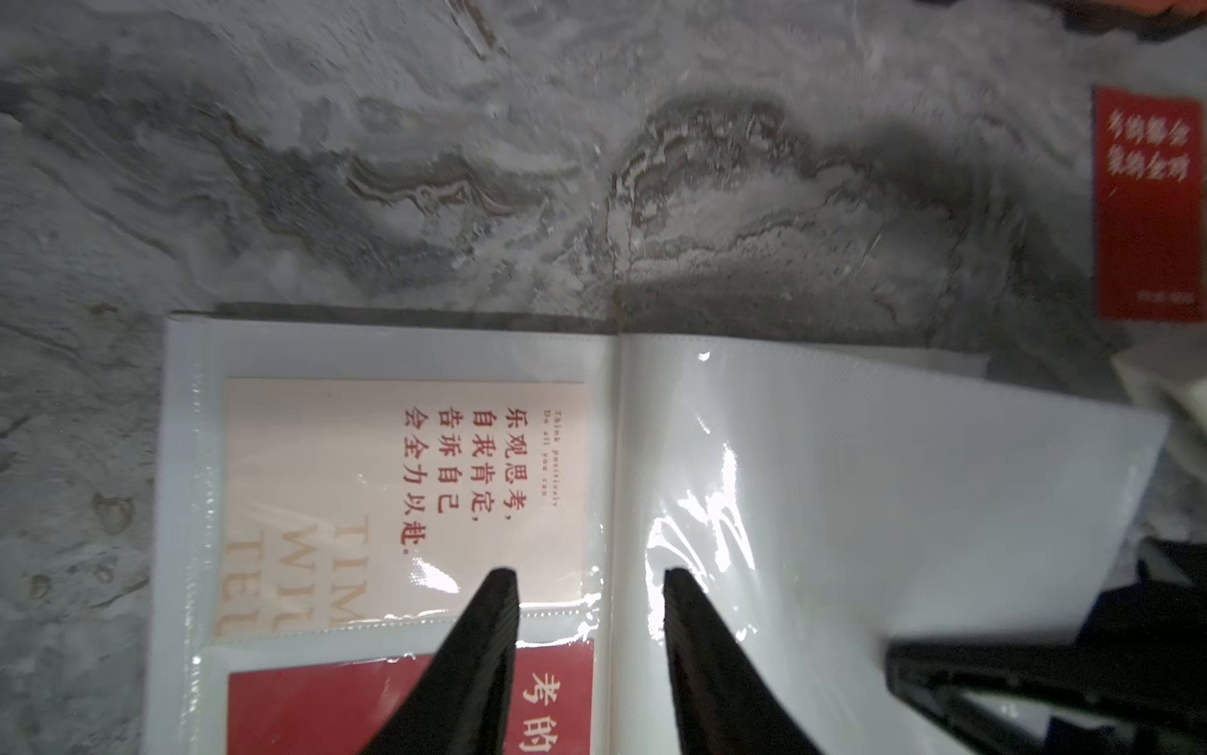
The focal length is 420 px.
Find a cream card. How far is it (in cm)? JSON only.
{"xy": [396, 486], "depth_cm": 17.8}
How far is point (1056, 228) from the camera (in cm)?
27.0
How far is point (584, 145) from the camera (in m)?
0.209
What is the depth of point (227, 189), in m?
0.177
